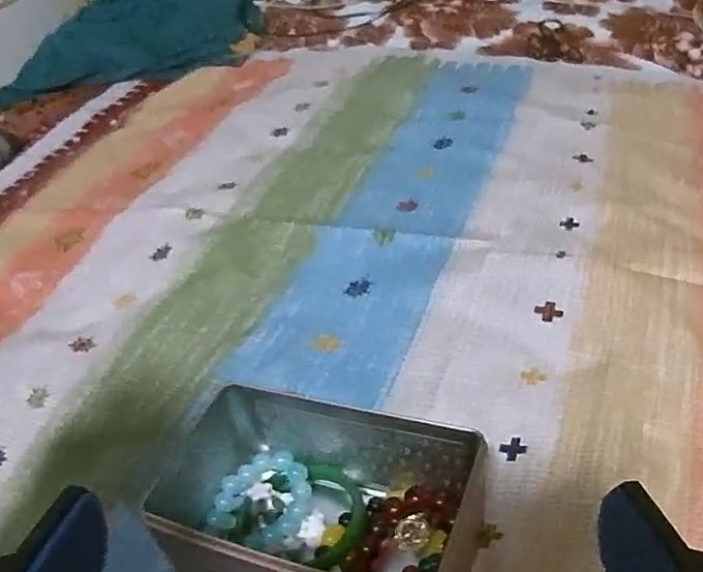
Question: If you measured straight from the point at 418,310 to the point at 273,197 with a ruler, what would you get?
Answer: A string stretched from the point at 418,310 to the point at 273,197 would measure 21.7 centimetres.

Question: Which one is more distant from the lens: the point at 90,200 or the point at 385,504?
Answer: Of the point at 90,200 and the point at 385,504, the camera is farther from the point at 90,200.

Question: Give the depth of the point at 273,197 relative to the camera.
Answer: Seen from the camera, the point at 273,197 lies at a depth of 59.4 centimetres.

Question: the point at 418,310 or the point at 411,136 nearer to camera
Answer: Comparing the point at 418,310 with the point at 411,136, the nearer to the camera is the point at 418,310.

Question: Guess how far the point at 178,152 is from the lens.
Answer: Measured from the camera, the point at 178,152 is 70.2 centimetres away.

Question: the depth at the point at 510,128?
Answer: From where the picture was taken, the point at 510,128 is about 63.5 centimetres away.

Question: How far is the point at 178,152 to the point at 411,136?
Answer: The distance of the point at 178,152 from the point at 411,136 is about 26.6 centimetres.

